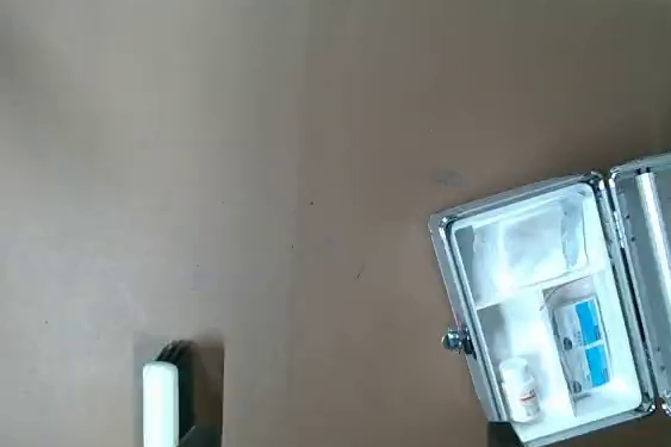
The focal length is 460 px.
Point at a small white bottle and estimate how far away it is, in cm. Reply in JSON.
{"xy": [520, 387], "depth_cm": 46.4}
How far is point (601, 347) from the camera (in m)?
0.477
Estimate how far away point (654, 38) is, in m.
0.529
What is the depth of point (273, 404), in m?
0.572
